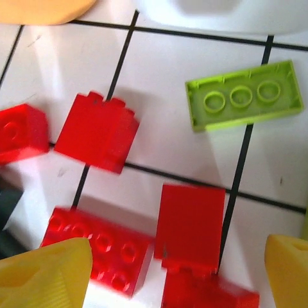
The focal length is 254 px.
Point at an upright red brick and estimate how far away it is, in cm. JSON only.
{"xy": [190, 224], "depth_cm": 12.6}
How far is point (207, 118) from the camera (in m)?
0.154
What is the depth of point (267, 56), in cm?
16.4
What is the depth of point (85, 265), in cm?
8.8
